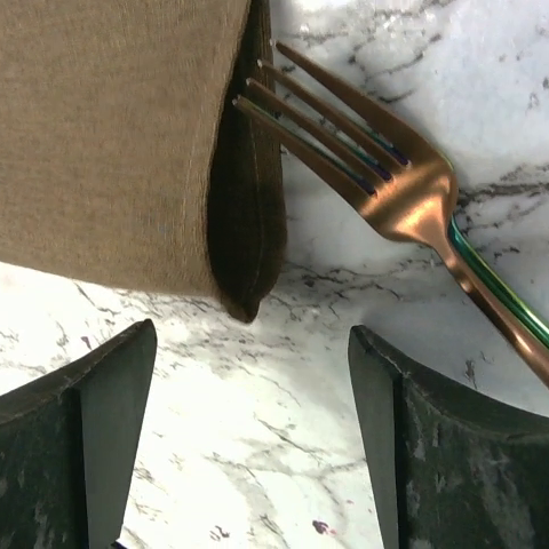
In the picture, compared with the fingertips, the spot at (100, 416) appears lower.
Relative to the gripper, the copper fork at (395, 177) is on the right.
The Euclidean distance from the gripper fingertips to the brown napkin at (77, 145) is 0.101m.
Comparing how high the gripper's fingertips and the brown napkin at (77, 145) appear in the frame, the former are lower.
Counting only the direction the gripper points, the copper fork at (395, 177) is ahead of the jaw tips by 0.014m.
